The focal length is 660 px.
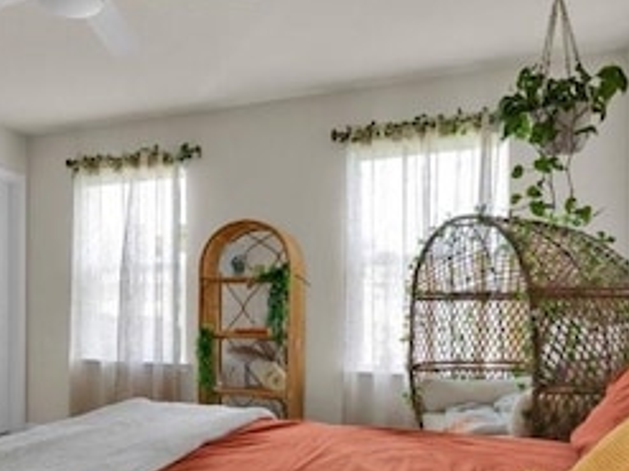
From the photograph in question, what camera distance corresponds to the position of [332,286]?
4.44 meters

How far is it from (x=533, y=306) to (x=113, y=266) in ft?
9.77

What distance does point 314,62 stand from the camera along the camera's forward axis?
4044 mm

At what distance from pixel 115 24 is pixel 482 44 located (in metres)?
2.24

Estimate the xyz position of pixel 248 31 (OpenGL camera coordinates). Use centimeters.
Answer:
(-39, 103, -354)

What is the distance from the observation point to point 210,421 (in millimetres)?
2265

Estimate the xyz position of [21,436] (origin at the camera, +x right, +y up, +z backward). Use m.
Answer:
(-0.86, -0.59, -1.75)

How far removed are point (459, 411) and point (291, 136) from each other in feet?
6.95

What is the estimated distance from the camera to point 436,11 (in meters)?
3.54

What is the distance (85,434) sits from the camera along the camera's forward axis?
1878 mm

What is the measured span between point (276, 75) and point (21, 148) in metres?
2.22

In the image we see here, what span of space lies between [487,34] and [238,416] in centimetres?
248

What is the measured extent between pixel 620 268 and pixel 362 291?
1.56 metres

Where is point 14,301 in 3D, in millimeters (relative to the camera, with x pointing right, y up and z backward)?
(-2409, -517, -4843)

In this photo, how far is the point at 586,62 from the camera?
434cm

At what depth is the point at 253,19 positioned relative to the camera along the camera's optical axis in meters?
3.40

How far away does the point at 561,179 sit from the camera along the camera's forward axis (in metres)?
4.25

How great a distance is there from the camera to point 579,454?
2052 millimetres
